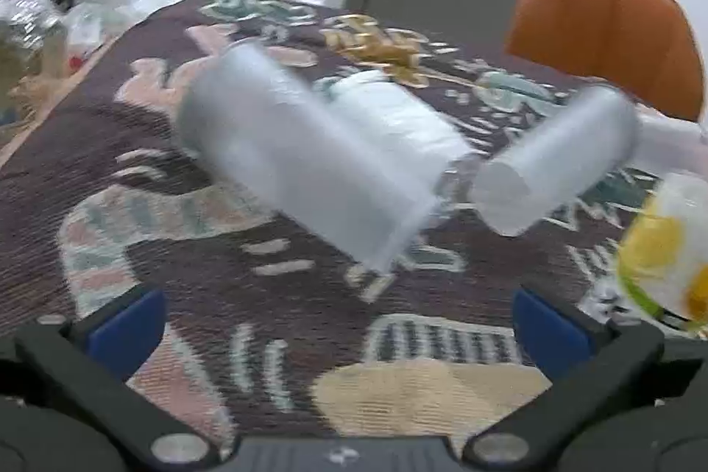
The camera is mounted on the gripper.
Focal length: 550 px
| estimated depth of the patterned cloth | 25.3 centimetres |
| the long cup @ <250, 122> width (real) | 6.5 centimetres |
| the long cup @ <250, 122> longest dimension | 14.8 centimetres |
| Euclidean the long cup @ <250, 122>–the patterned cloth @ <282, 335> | 11.8 centimetres |
